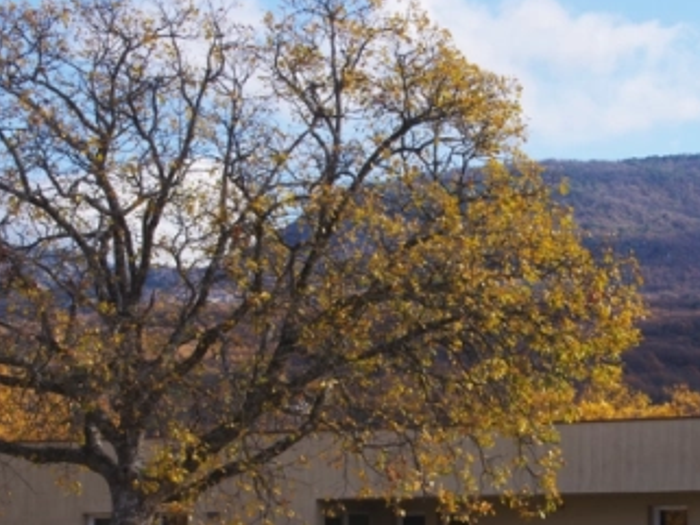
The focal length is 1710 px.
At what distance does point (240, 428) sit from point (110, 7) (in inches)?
178

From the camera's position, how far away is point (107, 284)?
1725cm

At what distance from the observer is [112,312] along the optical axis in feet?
53.8

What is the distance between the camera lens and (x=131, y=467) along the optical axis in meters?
17.5

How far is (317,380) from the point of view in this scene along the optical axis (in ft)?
54.6

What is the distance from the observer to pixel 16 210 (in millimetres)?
17148

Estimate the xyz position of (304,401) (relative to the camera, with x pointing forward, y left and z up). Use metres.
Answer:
(17.37, 0.46, -1.40)

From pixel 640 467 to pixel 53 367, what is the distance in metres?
17.6

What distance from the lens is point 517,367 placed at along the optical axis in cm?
1670

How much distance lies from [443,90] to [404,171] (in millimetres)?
933

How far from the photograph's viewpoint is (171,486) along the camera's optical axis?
57.5 feet

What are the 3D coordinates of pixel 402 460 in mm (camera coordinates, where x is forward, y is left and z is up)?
(17741, -541, -2051)

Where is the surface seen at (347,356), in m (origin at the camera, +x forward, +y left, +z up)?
(16.47, 0.02, -0.90)

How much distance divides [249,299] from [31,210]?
247 cm

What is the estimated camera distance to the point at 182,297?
57.4ft

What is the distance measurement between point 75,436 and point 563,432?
1641cm

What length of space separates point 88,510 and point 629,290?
840 inches

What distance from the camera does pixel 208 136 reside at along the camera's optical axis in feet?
58.2
